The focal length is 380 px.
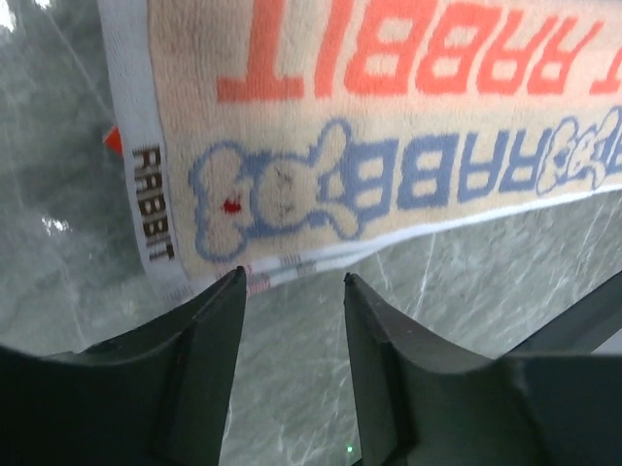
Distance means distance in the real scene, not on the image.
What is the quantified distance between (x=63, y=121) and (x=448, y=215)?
0.629ft

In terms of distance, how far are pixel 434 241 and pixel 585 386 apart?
0.220 m

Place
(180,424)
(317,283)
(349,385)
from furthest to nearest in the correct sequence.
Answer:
(349,385)
(317,283)
(180,424)

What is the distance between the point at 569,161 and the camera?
10.28 inches

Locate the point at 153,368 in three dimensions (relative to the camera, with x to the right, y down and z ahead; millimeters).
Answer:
(-27, 23, 65)

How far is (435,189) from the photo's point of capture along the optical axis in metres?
0.210

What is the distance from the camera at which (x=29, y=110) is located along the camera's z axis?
12.1cm

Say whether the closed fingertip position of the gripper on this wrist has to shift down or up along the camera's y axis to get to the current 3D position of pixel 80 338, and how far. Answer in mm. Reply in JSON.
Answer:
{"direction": "down", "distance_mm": 26}

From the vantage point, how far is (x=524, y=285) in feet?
1.069

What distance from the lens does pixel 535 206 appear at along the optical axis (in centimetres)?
26.5

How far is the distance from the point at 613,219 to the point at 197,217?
1.263 ft

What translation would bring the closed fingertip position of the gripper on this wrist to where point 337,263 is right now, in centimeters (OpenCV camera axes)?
(2.1, -0.3, 5.3)

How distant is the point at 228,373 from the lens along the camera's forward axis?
0.403 ft

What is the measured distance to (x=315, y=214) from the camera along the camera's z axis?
7.04 inches

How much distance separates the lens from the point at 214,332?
10.3 cm

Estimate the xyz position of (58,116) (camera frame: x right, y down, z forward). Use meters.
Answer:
(-0.083, -0.039, 0.125)

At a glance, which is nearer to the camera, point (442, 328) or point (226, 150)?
point (226, 150)

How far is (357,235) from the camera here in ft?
0.634

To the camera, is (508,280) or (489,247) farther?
(508,280)

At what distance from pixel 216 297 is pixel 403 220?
0.420ft

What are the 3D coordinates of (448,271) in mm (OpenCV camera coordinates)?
(97, 25, 264)

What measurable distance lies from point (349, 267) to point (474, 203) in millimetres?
88

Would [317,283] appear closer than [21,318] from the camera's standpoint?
No

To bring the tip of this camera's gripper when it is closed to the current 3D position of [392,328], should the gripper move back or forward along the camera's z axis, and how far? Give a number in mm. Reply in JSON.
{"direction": "back", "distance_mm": 59}

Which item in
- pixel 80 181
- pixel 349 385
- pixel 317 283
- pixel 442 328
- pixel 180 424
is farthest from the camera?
pixel 442 328

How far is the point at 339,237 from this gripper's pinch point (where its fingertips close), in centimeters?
4.8
